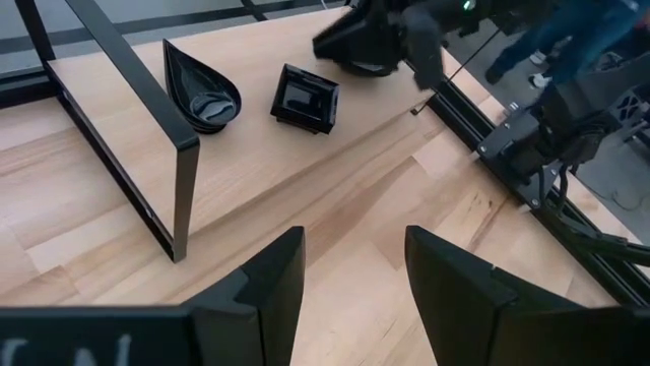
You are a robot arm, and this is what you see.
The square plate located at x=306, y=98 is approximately 64 mm in width.
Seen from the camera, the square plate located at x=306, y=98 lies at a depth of 346 mm.
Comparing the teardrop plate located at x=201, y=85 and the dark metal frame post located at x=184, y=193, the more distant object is the teardrop plate.
